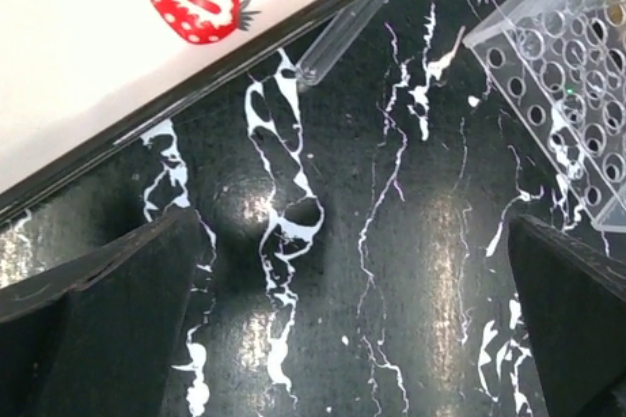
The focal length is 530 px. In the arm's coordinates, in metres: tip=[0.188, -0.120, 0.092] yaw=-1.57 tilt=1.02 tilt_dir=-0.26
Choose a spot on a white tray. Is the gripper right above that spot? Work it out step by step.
White tray: pixel (8, 139)
Going straight down, the gripper lands at: (281, 219)
Offset right in the picture ≈ -0.101 m
Offset up in the picture ≈ 0.028 m
Picture right, in the arm's axes = (cos(yaw), sin(yaw)) = (cos(-1.57), sin(-1.57)) = (0.001, -1.000)
Picture up, in the arm's axes = (-sin(yaw), cos(yaw)) = (1.000, 0.001)
Move = offset right × picture right + offset up × picture up = -0.101 × (0.001, -1.000) + 0.028 × (1.000, 0.001) = (0.028, 0.101) m
Target = tip + move = (0.188, -0.120) + (0.028, 0.101) = (0.216, -0.019) m
Distance to move = √(0.028² + 0.101²) = 0.105 m
Lined up (within 0.02 m)? 0.105 ≥ 0.02, so no
